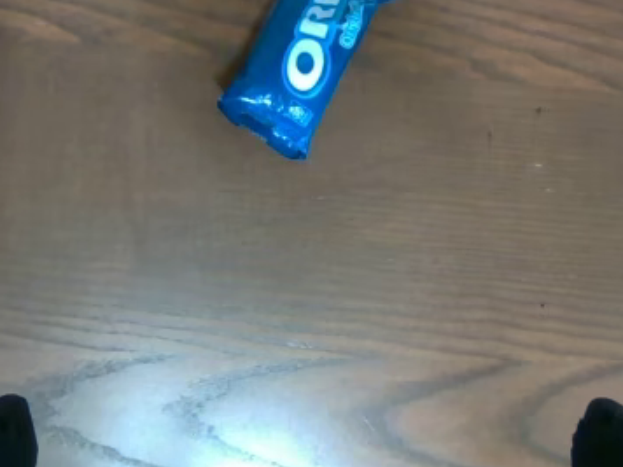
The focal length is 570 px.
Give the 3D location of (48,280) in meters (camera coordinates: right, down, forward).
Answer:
(-0.154, 0.028, 0.330)

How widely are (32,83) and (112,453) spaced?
0.224 m

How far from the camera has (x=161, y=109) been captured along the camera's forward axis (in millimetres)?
339

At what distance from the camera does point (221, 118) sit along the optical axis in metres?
0.344

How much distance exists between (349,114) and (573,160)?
15.5cm

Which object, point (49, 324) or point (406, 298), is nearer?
point (49, 324)

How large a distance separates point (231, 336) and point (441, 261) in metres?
0.141

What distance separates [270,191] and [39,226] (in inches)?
5.40

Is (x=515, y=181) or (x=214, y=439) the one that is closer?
(x=214, y=439)

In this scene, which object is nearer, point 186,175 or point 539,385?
point 186,175

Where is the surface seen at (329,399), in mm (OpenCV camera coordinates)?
(11, 104, 356)

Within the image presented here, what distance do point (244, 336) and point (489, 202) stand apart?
17.9 cm

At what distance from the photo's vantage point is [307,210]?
0.353 m

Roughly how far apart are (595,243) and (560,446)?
0.137 metres

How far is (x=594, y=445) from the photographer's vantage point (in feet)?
0.298

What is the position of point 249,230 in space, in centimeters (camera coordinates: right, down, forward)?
(-3.8, -0.2, 34.8)

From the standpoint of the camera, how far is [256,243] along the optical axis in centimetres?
34.8

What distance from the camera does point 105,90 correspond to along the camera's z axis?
0.334m

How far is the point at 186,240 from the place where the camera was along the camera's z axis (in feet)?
1.121

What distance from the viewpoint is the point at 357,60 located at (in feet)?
1.173

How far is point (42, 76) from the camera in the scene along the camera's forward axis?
1.077 feet
